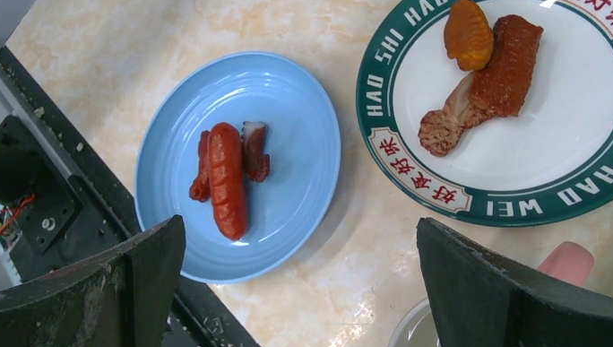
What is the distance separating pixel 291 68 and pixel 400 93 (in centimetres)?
9.2

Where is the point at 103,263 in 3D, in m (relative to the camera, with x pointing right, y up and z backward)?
(-0.050, -0.022, -0.095)

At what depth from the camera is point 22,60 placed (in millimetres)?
530

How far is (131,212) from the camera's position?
393 millimetres

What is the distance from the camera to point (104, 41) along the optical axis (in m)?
0.47

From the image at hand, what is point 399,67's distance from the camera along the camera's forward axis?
0.30 meters

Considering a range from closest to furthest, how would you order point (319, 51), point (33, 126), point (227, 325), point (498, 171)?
point (498, 171), point (227, 325), point (319, 51), point (33, 126)

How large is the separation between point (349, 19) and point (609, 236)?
255mm

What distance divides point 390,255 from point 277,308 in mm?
99

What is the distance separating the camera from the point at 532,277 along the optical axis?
0.293ft

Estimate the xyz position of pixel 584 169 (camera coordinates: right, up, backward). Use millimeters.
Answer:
(173, 3, -237)

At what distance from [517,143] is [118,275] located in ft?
0.84

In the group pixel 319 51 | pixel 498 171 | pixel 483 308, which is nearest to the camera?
pixel 483 308

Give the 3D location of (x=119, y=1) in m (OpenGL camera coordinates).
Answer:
(-0.231, 0.213, -0.478)

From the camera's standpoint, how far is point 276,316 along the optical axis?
0.994 feet

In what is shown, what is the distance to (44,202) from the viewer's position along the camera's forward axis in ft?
1.39

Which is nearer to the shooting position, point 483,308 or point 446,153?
point 483,308

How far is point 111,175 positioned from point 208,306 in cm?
18.6

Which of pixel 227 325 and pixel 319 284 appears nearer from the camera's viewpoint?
pixel 319 284

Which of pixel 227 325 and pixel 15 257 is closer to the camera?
pixel 227 325

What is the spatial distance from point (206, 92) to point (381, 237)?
0.21 metres

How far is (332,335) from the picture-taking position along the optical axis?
0.28m

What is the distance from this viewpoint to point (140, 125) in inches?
16.20
